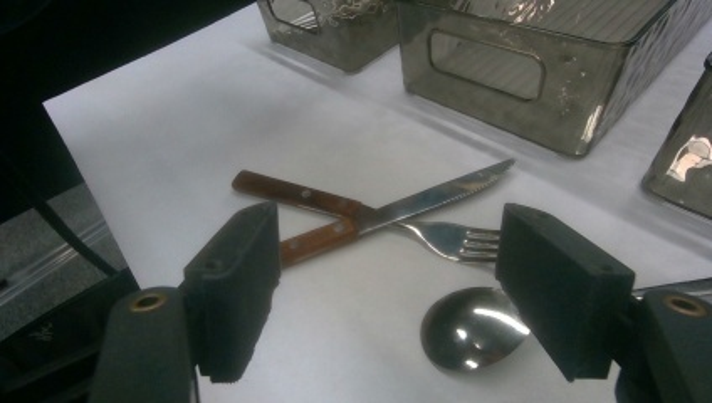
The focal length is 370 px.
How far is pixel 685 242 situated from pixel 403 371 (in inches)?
6.14

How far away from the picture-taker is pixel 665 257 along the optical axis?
179 mm

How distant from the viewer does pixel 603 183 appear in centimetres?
21.4

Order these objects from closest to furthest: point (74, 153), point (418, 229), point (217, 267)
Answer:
point (217, 267) < point (418, 229) < point (74, 153)

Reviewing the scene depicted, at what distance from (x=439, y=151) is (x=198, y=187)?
0.590 feet

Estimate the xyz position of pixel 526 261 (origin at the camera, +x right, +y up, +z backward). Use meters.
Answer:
(0.041, -0.014, -0.087)

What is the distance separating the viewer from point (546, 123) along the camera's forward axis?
0.22 metres

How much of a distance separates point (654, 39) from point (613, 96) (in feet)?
0.13

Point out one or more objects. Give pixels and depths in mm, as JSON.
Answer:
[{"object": "desk", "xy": [210, 108], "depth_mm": 347}]

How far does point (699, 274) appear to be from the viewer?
0.563 feet

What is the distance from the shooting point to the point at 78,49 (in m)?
1.01

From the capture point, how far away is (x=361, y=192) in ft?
0.80

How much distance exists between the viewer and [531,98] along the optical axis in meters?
0.22

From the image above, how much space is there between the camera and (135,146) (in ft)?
1.07

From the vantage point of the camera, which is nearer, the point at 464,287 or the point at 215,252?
the point at 215,252

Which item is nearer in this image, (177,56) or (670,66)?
(670,66)

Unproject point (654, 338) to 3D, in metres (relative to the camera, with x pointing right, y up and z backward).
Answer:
(0.048, -0.022, -0.058)

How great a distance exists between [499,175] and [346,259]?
0.10 m
